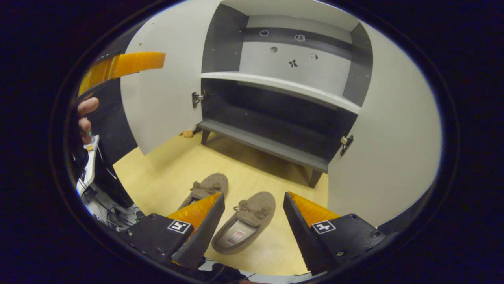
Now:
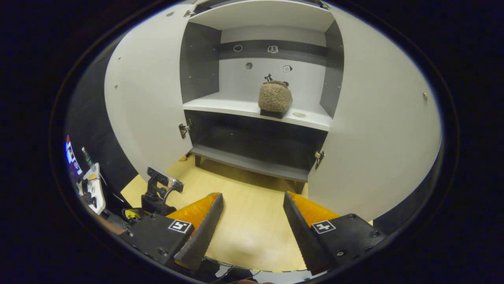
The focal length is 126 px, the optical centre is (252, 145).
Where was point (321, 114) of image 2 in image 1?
[347, 101]
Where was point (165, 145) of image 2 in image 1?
[172, 112]
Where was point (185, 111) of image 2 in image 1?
[202, 80]
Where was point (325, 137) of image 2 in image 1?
[353, 122]
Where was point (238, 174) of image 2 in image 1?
[247, 157]
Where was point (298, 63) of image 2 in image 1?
[324, 54]
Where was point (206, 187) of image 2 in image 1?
[209, 167]
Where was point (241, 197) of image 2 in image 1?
[247, 183]
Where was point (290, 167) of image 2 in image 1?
[309, 153]
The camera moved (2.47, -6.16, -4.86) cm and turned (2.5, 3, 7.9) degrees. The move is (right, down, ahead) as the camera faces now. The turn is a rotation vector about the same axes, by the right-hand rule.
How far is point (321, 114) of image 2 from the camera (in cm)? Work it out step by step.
Match in image 1: (347, 101)
Lens distortion: too large to triangulate
Depth by eye ≈ 32.6 cm
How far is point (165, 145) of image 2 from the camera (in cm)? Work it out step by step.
Match in image 1: (172, 112)
Lens distortion: too large to triangulate
Depth by eye ≈ 33.9 cm
